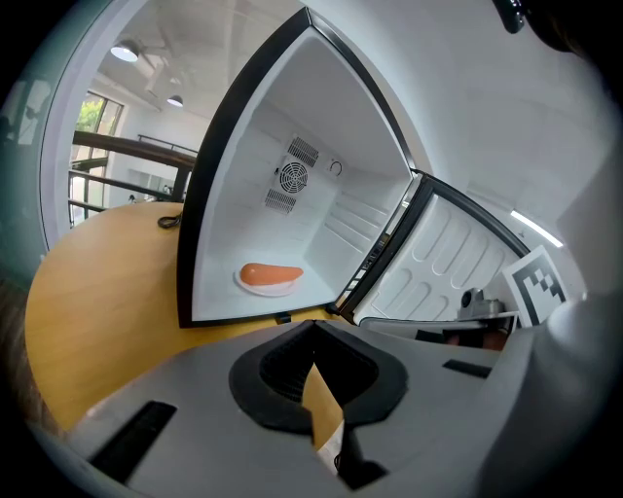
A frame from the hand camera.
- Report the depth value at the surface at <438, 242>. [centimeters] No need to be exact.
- 29 cm or so.
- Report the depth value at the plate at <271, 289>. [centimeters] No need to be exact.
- Somewhere near 32 cm.
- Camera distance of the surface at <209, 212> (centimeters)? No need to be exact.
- The depth is 13 cm.
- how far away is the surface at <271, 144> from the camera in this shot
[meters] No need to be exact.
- About 0.29 m.
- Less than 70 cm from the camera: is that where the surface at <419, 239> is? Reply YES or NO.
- YES.
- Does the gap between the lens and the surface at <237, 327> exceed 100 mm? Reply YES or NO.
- YES.
